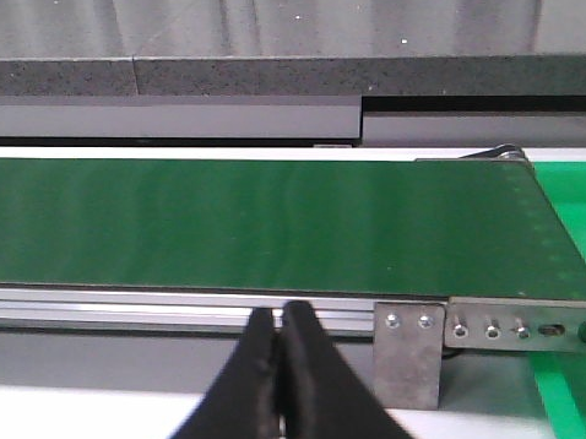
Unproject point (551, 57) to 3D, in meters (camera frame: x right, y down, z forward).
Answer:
(0.234, -0.148, 0.553)

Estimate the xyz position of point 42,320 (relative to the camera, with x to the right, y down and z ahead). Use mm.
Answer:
(-133, 53, 322)

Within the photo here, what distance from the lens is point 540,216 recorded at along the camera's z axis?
36.1 centimetres

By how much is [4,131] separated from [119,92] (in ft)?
0.482

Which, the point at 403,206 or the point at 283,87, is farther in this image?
the point at 283,87

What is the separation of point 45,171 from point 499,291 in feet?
1.022

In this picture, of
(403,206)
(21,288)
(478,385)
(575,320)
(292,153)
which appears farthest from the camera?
(292,153)

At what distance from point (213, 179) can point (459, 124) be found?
11.88 inches

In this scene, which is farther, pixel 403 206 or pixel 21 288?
pixel 403 206

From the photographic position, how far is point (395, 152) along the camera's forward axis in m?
0.605

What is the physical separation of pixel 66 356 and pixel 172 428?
9.2cm

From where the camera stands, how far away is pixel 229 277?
0.316 metres

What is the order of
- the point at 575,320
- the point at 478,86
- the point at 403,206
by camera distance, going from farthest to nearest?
the point at 478,86
the point at 403,206
the point at 575,320

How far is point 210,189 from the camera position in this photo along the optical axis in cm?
39.9

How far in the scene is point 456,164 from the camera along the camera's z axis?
1.375 ft

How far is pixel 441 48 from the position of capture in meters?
0.580

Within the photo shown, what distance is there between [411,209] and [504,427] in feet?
0.420

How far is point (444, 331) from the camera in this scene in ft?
0.991

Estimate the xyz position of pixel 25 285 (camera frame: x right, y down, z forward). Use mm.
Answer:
(-140, 34, 315)

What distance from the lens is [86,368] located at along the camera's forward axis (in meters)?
0.363

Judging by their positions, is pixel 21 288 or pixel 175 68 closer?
pixel 21 288

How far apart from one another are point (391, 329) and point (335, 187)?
12.2 centimetres

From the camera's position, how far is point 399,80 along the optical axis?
0.573m
